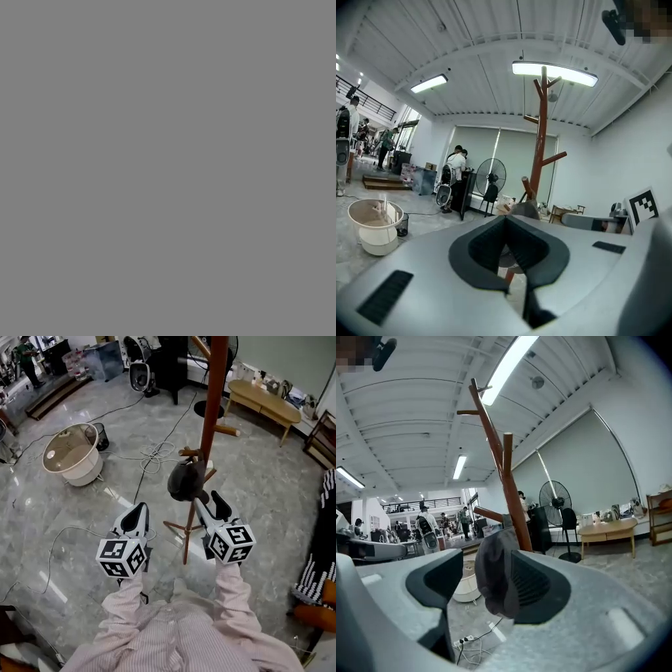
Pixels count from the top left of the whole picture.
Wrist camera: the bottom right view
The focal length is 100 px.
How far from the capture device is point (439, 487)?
345.7cm

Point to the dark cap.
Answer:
(499, 576)

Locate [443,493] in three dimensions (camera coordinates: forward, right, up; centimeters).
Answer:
(451.0, -308.1, 56.7)

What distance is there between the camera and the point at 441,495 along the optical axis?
4438 millimetres

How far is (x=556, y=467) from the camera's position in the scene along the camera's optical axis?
2.303 m

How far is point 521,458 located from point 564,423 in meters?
1.497

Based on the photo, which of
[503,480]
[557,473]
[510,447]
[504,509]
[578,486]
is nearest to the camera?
[510,447]

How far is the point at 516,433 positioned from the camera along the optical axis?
7.270 feet

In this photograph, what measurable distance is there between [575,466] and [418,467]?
160.09 inches

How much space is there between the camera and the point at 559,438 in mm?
2051

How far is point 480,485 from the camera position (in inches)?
177.29

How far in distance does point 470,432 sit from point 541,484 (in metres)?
2.205

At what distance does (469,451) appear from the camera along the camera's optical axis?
2.372 metres

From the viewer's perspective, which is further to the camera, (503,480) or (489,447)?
(489,447)

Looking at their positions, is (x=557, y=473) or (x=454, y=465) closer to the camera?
(x=557, y=473)

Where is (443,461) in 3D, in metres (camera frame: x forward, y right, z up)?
(2.366, -1.700, 1.231)

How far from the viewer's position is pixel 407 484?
8.663 ft

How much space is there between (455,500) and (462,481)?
1.355 metres
